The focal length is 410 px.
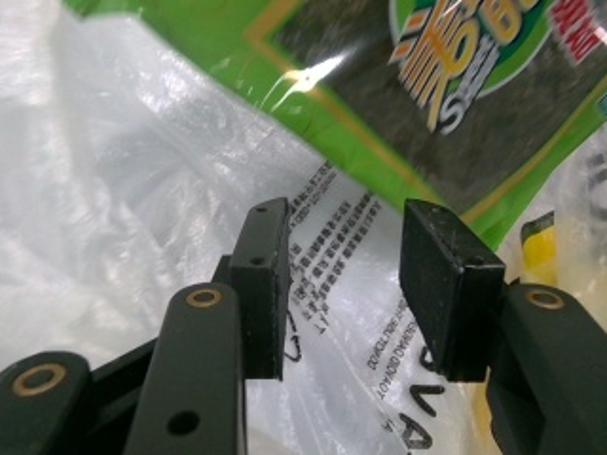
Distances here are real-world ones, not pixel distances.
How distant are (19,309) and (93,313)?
1.6 centimetres

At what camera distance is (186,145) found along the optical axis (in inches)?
5.33

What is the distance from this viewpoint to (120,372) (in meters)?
0.065

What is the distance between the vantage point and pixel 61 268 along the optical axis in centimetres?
10.7

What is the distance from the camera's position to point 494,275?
70 millimetres

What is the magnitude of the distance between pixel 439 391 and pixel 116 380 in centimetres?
11.1

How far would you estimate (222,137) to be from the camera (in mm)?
142

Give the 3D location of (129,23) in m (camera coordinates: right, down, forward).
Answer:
(-0.061, -0.071, 0.143)

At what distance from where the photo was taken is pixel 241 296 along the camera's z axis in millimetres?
74

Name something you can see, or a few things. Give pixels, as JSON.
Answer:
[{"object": "packet", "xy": [473, 105]}]

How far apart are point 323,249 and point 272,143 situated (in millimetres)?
43

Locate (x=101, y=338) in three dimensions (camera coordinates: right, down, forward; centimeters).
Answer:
(-5.1, 2.8, 10.5)

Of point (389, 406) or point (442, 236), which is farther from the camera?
point (389, 406)

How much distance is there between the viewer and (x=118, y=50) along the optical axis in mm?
138

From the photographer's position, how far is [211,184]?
0.134 metres

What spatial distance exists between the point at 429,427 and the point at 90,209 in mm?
124

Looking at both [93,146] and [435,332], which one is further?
[93,146]

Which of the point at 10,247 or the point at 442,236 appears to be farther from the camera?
the point at 10,247
